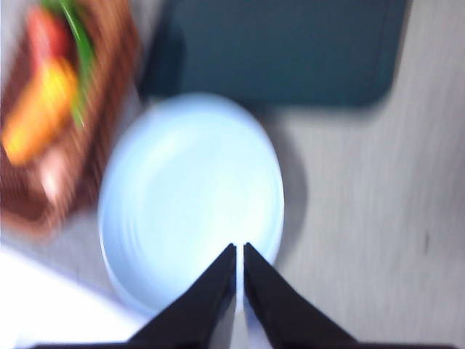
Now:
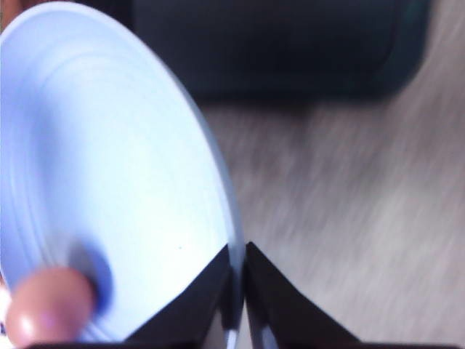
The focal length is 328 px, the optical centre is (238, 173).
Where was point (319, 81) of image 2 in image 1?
[330, 91]
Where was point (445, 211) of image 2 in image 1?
[405, 176]
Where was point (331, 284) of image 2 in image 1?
[323, 233]
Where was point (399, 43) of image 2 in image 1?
[382, 72]
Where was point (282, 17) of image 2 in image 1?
[310, 53]
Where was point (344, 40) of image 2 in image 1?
[348, 68]
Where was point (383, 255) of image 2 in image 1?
[362, 208]
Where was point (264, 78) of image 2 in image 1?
[292, 88]
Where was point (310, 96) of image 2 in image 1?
[323, 100]
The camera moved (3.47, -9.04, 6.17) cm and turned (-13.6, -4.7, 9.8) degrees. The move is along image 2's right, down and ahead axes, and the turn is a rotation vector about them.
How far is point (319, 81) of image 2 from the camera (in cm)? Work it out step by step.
Match in image 1: (330, 91)
Lens distortion: small
Without the rotation = (330, 91) rotated by (13.6, 4.7, -9.8) degrees = (346, -22)
Shift in y = -22 − 81 = -103 px
Pixels from centre = -22 − 173 = -195 px
Depth = (focal length × move down − pixels from centre × move ahead) / shift = (328 × (-9.04) − (-195) × 6.17) / (-103) = (-2965.12 − (-1203.15)) / (-103) = -1761.97 / (-103) = 17.1 cm
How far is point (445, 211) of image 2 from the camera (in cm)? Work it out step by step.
Match in image 1: (405, 176)
Lens distortion: small
Without the rotation = (405, 176) rotated by (13.6, 4.7, -9.8) degrees = (439, 61)
Shift in y = 61 − 211 = -150 px
Pixels from centre = 61 − 173 = -112 px
Depth = (focal length × move down − pixels from centre × move ahead) / shift = (328 × (-9.04) − (-112) × 6.17) / (-150) = (-2965.12 − (-691.04)) / (-150) = -2274.08 / (-150) = 15.2 cm
